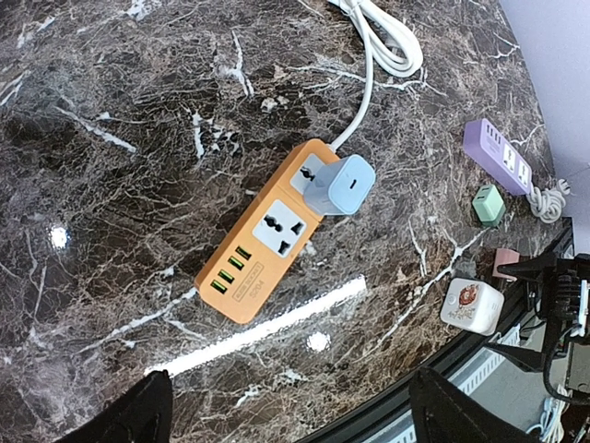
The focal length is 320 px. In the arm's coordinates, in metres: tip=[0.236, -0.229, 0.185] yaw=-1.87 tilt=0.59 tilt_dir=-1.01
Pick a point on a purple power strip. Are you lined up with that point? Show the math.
Purple power strip: at (486, 145)
Where the gripper would land: (215, 301)
Gap right in the image ≈ 0.339 m
Gap up in the image ≈ 0.154 m
Image right, in the arm's axes = (cos(yaw), sin(yaw)) = (cos(-1.87), sin(-1.87)) = (-0.295, -0.956)
Image up, in the arm's axes = (-sin(yaw), cos(yaw)) = (0.956, -0.295)
Move = gap right · image right + gap up · image up = 0.339 · (-0.295, -0.956) + 0.154 · (0.956, -0.295) = (0.047, -0.370) m
New position = tip + move = (0.236, -0.229) + (0.047, -0.370) = (0.283, -0.599) m
Distance to move = √(0.047² + (-0.370)²) = 0.373 m
Lined up (within 0.02 m)? 0.373 ≥ 0.02, so no
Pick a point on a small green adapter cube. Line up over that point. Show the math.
Small green adapter cube: at (489, 203)
Where the gripper would land: (215, 301)
Gap right in the image ≈ 0.343 m
Gap up in the image ≈ 0.078 m
Image right, in the arm's axes = (cos(yaw), sin(yaw)) = (cos(-1.87), sin(-1.87)) = (-0.295, -0.956)
Image up, in the arm's axes = (-sin(yaw), cos(yaw)) = (0.956, -0.295)
Move = gap right · image right + gap up · image up = 0.343 · (-0.295, -0.956) + 0.078 · (0.956, -0.295) = (-0.027, -0.351) m
New position = tip + move = (0.236, -0.229) + (-0.027, -0.351) = (0.209, -0.580) m
Distance to move = √((-0.027)² + (-0.351)²) = 0.352 m
Lined up already (within 0.02 m)? 0.352 ≥ 0.02, so no
